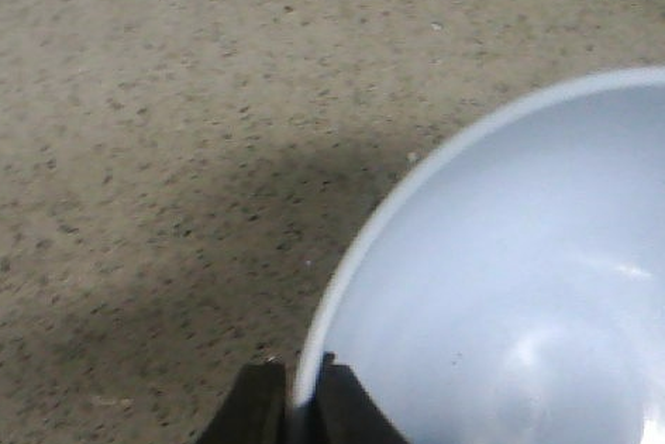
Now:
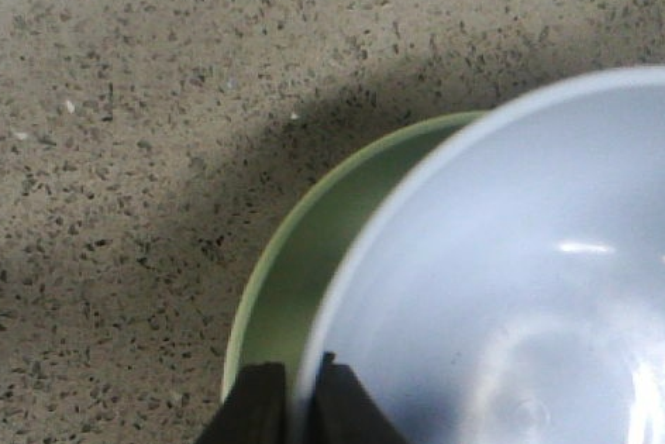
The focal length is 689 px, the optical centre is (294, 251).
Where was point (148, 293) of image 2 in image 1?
hidden
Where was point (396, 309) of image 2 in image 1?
moved
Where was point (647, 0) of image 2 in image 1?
out of view
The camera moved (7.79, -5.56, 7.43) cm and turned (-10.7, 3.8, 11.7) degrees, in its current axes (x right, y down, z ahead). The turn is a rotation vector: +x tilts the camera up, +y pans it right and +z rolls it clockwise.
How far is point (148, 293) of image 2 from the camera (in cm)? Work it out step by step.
Same point in image 1: hidden, so can't triangulate
Estimated depth ≈ 19.6 cm
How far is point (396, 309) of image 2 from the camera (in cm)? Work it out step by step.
Same point in image 1: it moved, so can't triangulate
Estimated depth ≈ 14.9 cm
